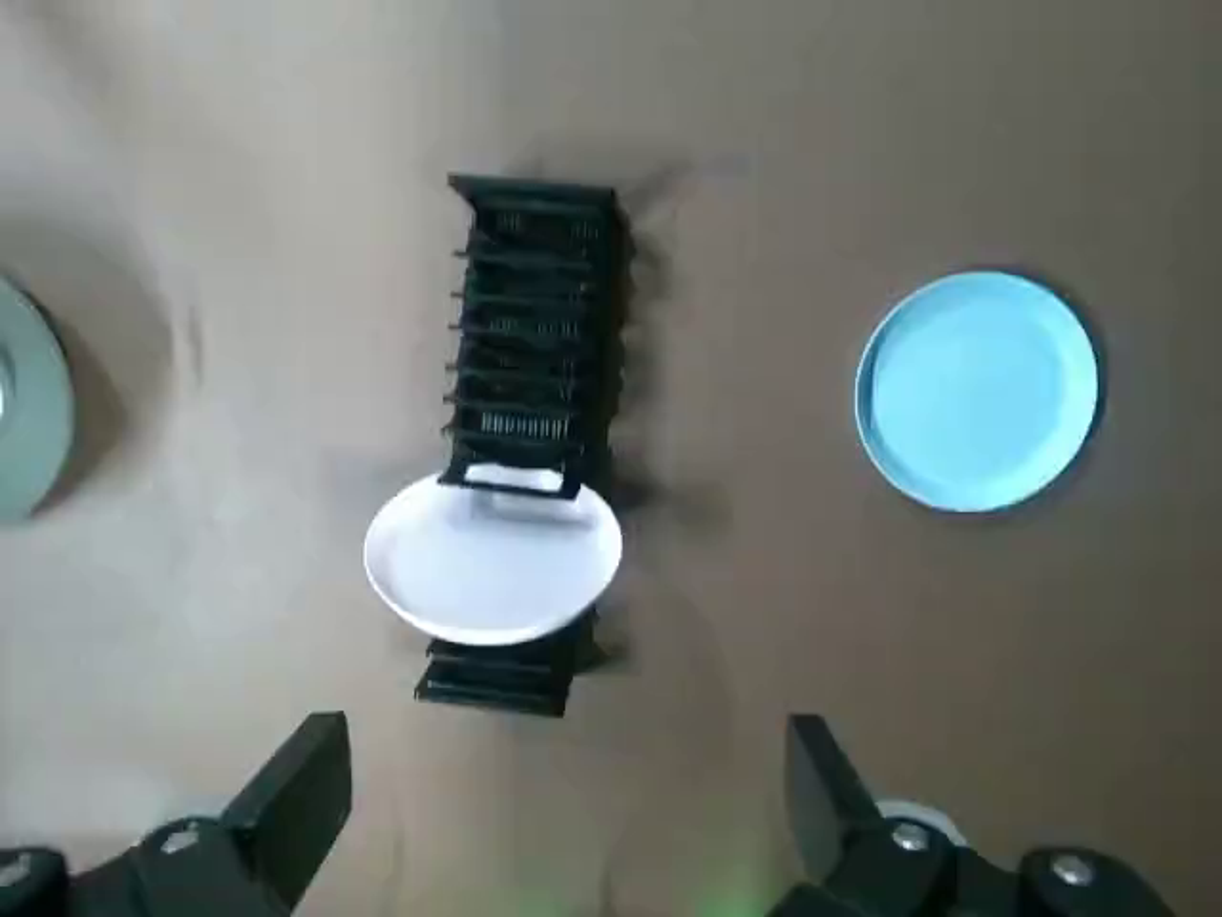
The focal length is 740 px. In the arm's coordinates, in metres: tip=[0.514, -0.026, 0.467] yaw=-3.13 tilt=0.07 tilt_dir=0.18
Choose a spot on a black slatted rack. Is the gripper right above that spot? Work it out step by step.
Black slatted rack: pixel (537, 367)
Spot straight below the gripper: (643, 455)
Error right in the image ≈ -0.080 m
Error up in the image ≈ 0.074 m
Image right, in the arm's axes = (cos(yaw), sin(yaw)) = (cos(-3.13), sin(-3.13)) = (-1.000, -0.012)
Image up, in the arm's axes = (-sin(yaw), cos(yaw)) = (0.012, -1.000)
Move = error right × image right + error up × image up = -0.080 × (-1.000, -0.012) + 0.074 × (0.012, -1.000) = (0.081, -0.073) m
New position = tip + move = (0.514, -0.026) + (0.081, -0.073) = (0.595, -0.099) m
Length of the move = √(0.081² + (-0.073)²) = 0.109 m
Lined up (within 0.02 m)? 0.109 ≥ 0.02, so no
